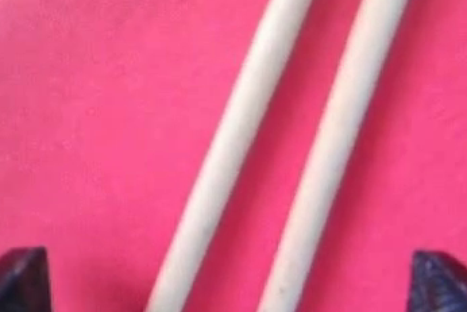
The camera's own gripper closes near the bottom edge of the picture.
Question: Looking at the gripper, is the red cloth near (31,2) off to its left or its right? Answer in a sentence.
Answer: Compared with the jaws, the red cloth near (31,2) is off to the left.

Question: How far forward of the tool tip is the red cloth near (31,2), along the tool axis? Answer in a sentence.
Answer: Along the gripper's pointing direction, the red cloth near (31,2) lies ahead of the fingertips by 14 mm.

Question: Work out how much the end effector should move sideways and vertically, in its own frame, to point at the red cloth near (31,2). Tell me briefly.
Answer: You'd move 35 mm left and 51 mm up.

